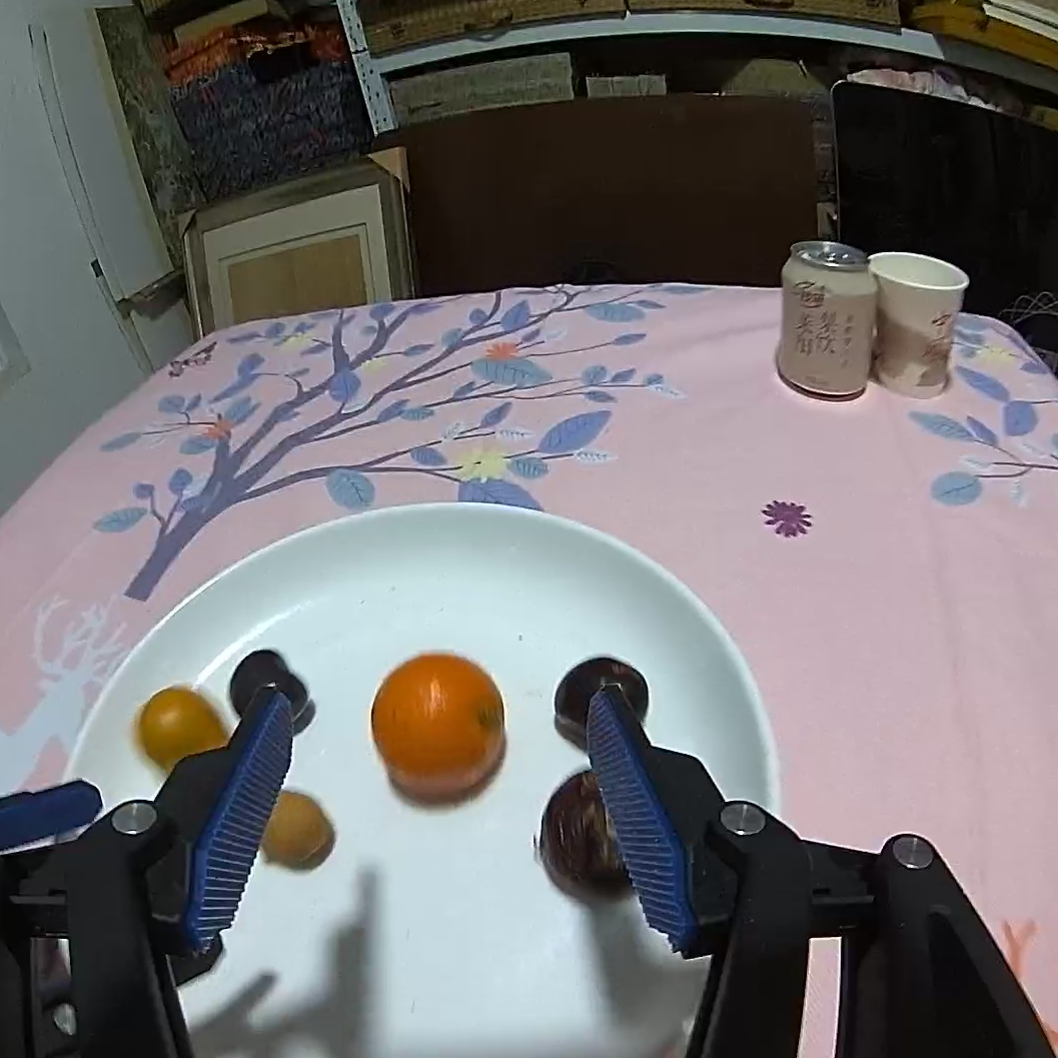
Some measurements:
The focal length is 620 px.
Could you tell me the width of the orange fruit @ [435, 711]? A rough figure will do.
4 cm.
Which is the closer of the two, the white plate or the yellow fruit @ [179, 725]?
The white plate.
what depth is the orange fruit @ [435, 711] at
A rough figure will do.
19 cm.
